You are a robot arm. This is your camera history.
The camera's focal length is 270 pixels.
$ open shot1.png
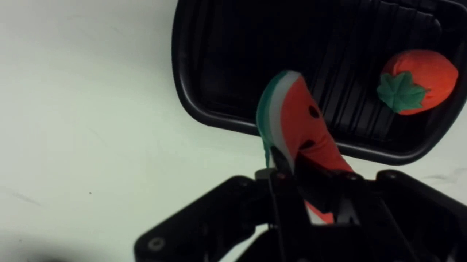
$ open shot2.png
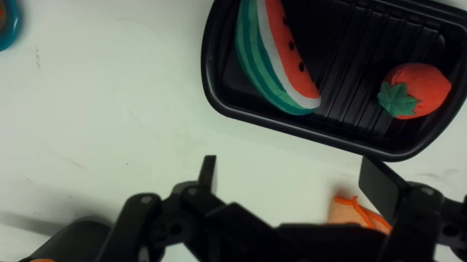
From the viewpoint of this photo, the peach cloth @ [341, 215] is 32.3cm away.
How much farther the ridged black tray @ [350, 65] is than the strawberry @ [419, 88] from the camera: 4.4cm.
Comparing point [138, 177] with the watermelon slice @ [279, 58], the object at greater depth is point [138, 177].
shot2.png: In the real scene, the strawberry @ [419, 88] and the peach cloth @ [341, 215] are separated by 16.8cm, point to point.
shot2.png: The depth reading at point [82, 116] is 32.3cm.
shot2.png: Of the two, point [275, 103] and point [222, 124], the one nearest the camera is point [275, 103].
